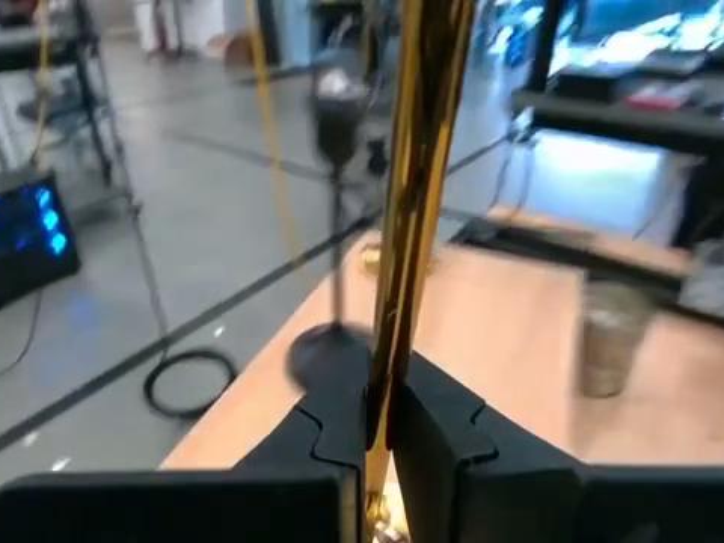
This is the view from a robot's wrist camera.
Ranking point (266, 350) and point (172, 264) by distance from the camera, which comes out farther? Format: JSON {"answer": "point (172, 264)"}
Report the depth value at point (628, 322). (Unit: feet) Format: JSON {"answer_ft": 1.6}
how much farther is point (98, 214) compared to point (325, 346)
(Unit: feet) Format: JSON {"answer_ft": 8.1}
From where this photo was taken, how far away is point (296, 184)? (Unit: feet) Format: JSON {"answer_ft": 10.4}
